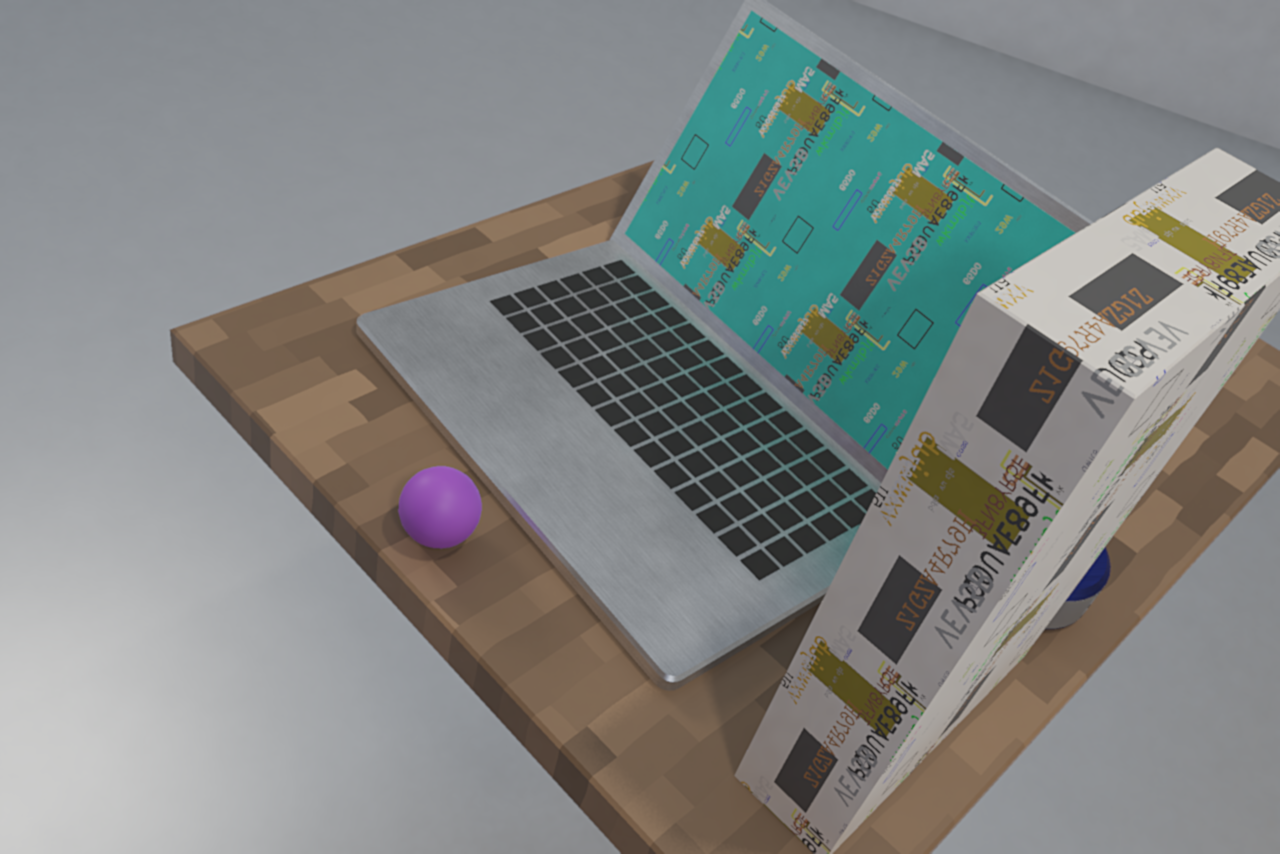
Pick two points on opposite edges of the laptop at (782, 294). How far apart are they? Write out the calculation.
Actual span ~ 33.9 cm
Edge pixels: (517, 521), (967, 137)
Span in the image = sqrt((967 - 517)**2 + (521 - 137)**2) = 592 px
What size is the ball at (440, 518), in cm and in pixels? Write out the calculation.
Actual span ~ 4.1 cm
Edge pixels: (440, 466), (440, 547)
Span in the image = 547 - 466 = 81 px
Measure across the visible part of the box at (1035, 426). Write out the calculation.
Actual span ~ 34.2 cm
Edge pixels: (761, 800), (1233, 158)
Span in the image = sqrt((1233 - 761)**2 + (800 - 158)**2) = 797 px
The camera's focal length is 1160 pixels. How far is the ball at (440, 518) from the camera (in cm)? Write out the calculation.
Depth = focal length * actual span / span in the image = 1160 * 4.1 / 81 = 58.7 cm
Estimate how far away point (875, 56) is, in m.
2.966
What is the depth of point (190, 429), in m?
1.606
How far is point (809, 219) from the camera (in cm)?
73.3
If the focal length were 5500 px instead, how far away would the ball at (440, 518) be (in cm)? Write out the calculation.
Depth = focal length * actual span / span in the image = 5500 * 4.1 / 81 = 278.4 cm
